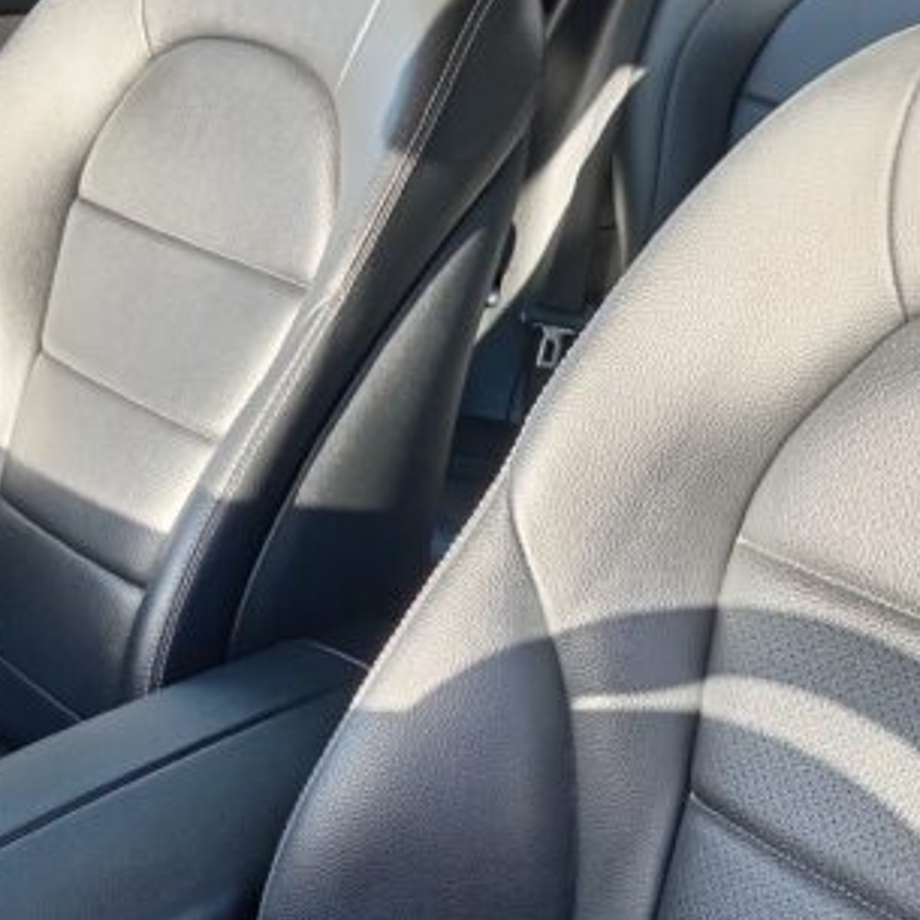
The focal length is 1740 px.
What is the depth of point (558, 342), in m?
1.770
